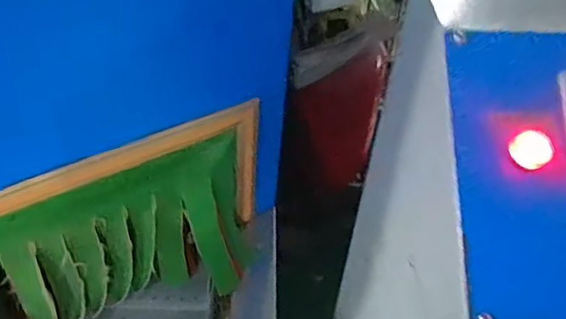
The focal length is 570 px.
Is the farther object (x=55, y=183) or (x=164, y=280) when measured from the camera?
(x=164, y=280)

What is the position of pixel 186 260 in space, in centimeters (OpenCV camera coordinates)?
(-18.1, 18.6, 102.6)

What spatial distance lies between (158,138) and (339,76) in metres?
0.884

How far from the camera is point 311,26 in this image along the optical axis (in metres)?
1.651

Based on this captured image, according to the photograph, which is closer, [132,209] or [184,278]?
[132,209]

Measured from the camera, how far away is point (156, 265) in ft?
3.259

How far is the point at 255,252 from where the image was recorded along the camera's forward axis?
3.502ft

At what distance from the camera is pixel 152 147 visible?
88.5 cm

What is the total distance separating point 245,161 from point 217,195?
83 mm

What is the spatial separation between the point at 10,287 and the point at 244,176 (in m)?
0.433

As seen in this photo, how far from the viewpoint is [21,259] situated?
0.825m

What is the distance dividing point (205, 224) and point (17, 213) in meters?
0.312

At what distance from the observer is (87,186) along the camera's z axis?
0.846m

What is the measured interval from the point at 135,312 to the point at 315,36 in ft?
3.202

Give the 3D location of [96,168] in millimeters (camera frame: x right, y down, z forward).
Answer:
(-293, 15, 861)

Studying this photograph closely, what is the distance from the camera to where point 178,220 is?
96.4 centimetres

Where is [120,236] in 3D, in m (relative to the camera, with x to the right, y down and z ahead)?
(-0.271, 0.128, 0.914)

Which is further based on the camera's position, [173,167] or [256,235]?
[256,235]

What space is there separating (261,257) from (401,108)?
1.685 feet

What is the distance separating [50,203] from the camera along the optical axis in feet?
2.687

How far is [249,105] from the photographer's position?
2.903ft
